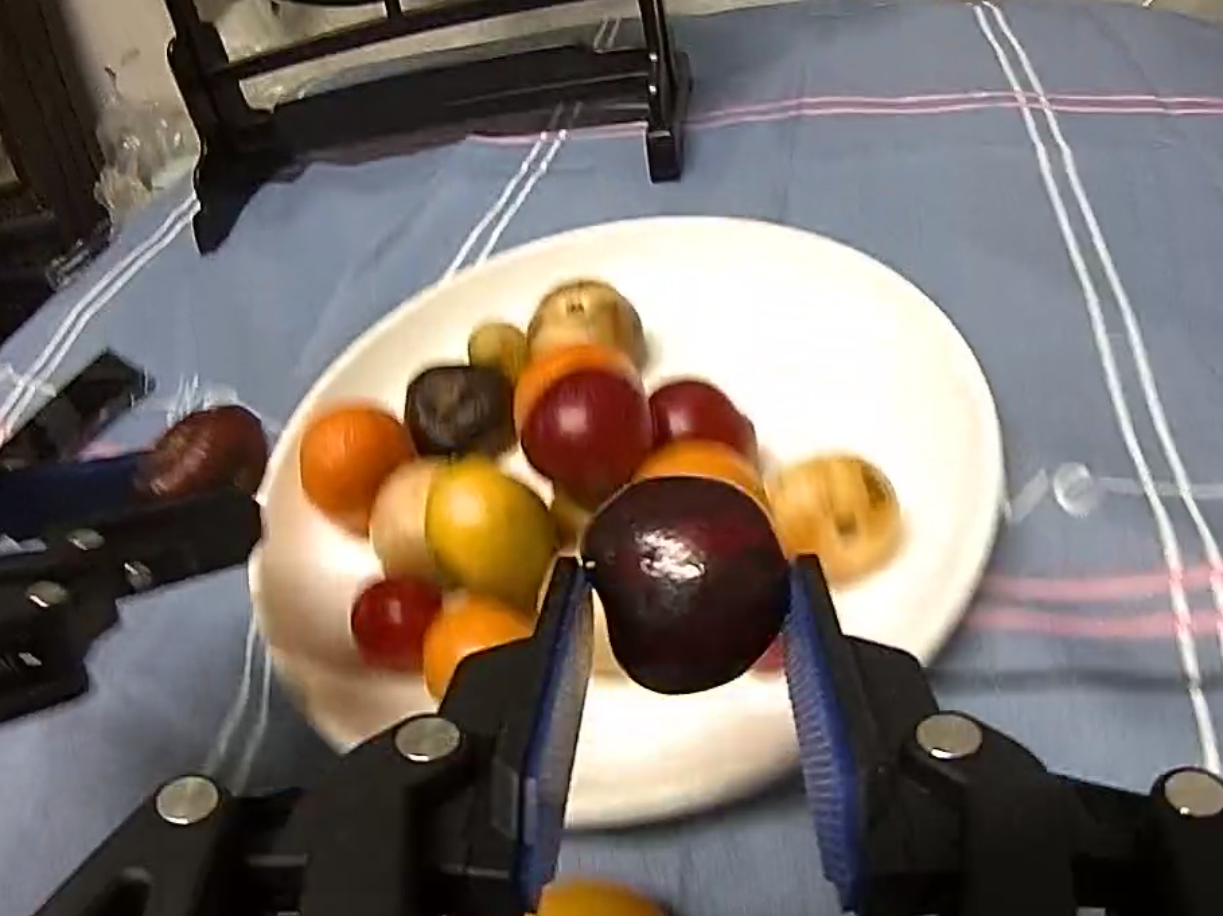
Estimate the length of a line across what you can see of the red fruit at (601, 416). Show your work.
Real span ≈ 3.6 cm
Edge pixels: (548, 477), (633, 382)
Apparent span = √((633 - 548)² + (477 - 382)²) = 127 px
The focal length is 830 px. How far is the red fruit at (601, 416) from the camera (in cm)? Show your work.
Distance = focal length · real span / apparent span = 830 · 3.6 / 127 = 23.5 cm
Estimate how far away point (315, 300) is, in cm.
41.6
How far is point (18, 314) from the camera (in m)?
1.432
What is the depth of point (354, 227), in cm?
47.0
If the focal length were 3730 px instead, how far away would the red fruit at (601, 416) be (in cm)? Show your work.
Distance = focal length · real span / apparent span = 3730 · 3.6 / 127 = 105.7 cm
